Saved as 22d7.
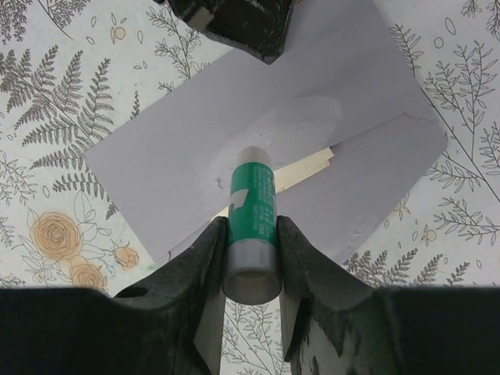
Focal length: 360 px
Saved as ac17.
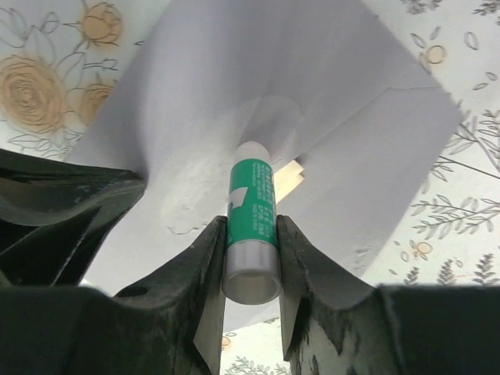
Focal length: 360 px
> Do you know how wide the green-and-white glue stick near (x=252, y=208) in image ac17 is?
Around 18 millimeters, I'd say.
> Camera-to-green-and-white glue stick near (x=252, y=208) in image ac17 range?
Roughly 134 millimeters.
